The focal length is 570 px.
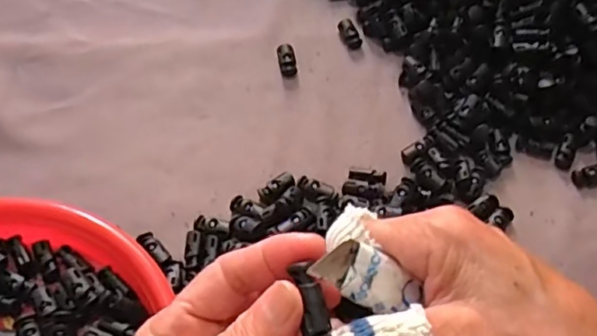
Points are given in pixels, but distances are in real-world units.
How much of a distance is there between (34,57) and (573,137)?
1.423 ft

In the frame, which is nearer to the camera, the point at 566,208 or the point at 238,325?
the point at 238,325

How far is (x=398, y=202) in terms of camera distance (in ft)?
1.277

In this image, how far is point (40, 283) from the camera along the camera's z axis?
14.87 inches

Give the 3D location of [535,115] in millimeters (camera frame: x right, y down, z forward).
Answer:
(182, -40, 430)

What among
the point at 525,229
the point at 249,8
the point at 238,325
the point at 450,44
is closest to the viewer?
the point at 238,325

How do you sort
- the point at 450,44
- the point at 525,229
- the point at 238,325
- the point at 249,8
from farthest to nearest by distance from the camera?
the point at 249,8 > the point at 450,44 > the point at 525,229 > the point at 238,325

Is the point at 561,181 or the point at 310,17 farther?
the point at 310,17

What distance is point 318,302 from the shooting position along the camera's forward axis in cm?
20.2

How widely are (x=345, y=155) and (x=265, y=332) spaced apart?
0.245 metres

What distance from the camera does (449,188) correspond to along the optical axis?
408mm

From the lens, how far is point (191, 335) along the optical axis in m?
0.218

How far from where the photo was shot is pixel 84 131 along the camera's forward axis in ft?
1.475

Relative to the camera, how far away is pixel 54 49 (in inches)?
19.07

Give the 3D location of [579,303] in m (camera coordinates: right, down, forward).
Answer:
(0.097, 0.047, 0.193)

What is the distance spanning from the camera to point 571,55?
16.99 inches

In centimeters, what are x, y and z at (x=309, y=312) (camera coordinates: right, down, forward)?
(0.4, 5.0, 20.0)

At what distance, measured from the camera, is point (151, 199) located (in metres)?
0.420

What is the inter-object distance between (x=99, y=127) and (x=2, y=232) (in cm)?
10.3

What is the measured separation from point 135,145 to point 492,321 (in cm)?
32.6

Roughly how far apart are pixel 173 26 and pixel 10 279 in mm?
240

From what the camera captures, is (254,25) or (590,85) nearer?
(590,85)

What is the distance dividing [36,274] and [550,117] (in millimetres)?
381
